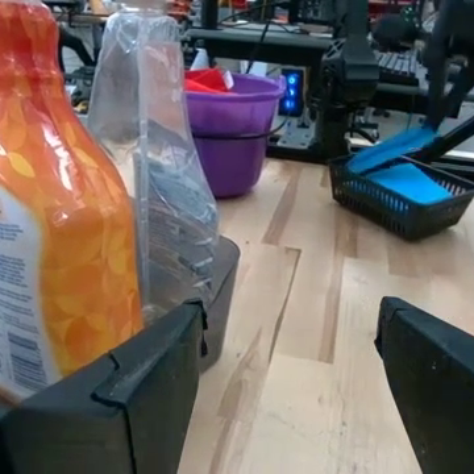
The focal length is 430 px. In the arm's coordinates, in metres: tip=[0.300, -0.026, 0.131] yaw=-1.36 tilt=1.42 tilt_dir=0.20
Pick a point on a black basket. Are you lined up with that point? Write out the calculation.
Black basket: pixel (412, 219)
Where the gripper would land if it went straight down: below the picture
Gap right in the picture ≈ 0.161 m
Gap up in the picture ≈ 0.318 m
Picture right, in the arm's axes = (cos(yaw), sin(yaw)) = (cos(-1.36), sin(-1.36)) = (0.209, -0.978)
Picture up, in the arm's axes = (-sin(yaw), cos(yaw)) = (0.978, 0.209)
Move = gap right · picture right + gap up · picture up = 0.161 · (0.209, -0.978) + 0.318 · (0.978, 0.209) = (0.345, -0.091) m
Target = tip + move = (0.300, -0.026) + (0.345, -0.091) = (0.645, -0.117) m
Length of the move = √(0.345² + (-0.091)²) = 0.357 m
Lined up (within 0.02 m)? 0.357 ≥ 0.02, so no
